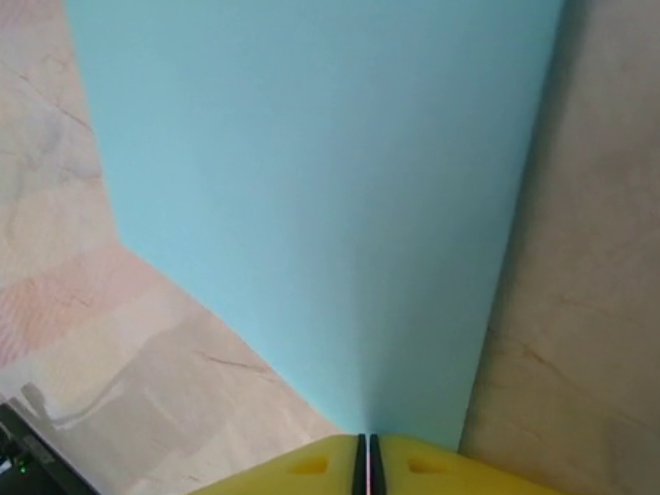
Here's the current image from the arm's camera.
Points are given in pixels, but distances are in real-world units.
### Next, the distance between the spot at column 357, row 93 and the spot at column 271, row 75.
16mm

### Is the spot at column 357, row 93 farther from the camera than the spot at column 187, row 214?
No

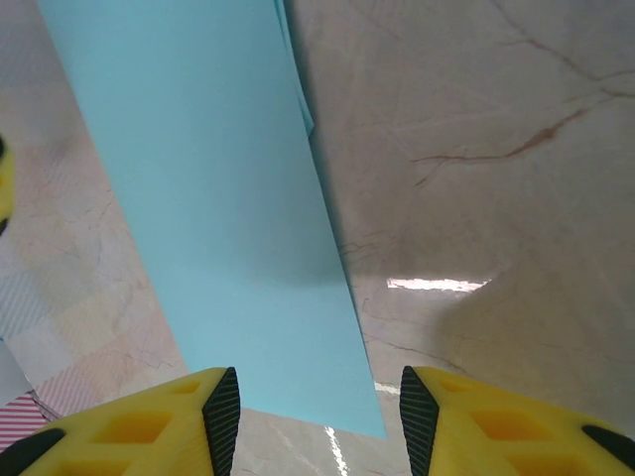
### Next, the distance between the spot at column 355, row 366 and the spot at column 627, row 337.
68mm

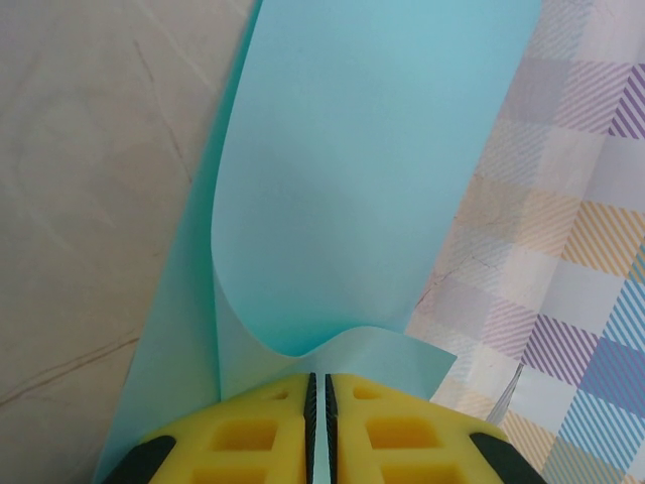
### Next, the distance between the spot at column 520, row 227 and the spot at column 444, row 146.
158mm

